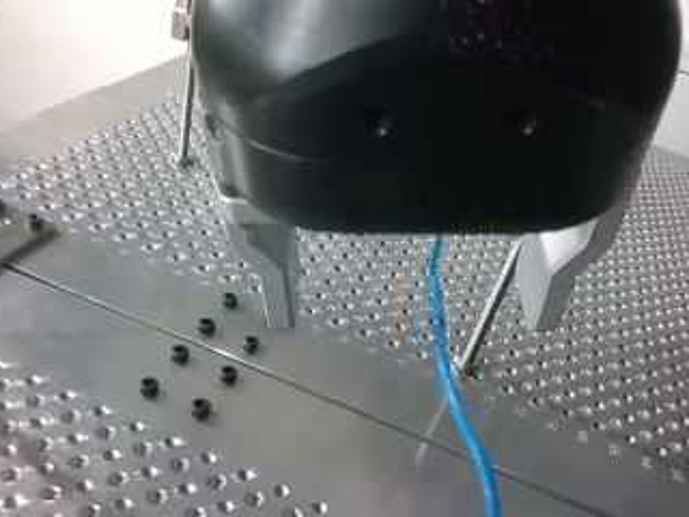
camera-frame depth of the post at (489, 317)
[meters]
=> It's roughly 0.408 m from the lens.
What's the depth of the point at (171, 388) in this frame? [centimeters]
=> Roughly 35.5 cm.
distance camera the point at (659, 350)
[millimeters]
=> Its depth is about 500 mm.
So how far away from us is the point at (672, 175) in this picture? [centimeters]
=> 85.1 cm from the camera.
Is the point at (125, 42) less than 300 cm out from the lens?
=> yes
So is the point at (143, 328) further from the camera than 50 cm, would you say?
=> no
